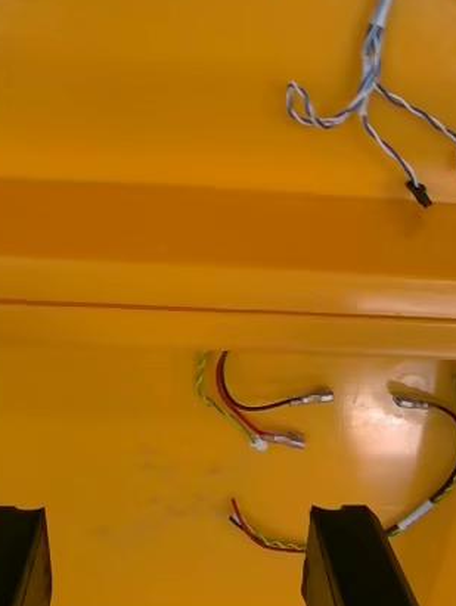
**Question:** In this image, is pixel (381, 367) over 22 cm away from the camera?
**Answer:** Yep

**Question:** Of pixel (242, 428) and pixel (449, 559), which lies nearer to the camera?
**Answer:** Pixel (242, 428).

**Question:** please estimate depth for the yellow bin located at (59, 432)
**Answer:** 29.1 cm from the camera.

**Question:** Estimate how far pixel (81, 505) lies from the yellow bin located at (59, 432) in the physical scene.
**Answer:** Close to 5.0 cm.

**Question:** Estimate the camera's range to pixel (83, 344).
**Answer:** It's about 19.3 cm away.

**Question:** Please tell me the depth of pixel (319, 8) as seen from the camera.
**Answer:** Pixel (319, 8) sits about 20.6 cm away.

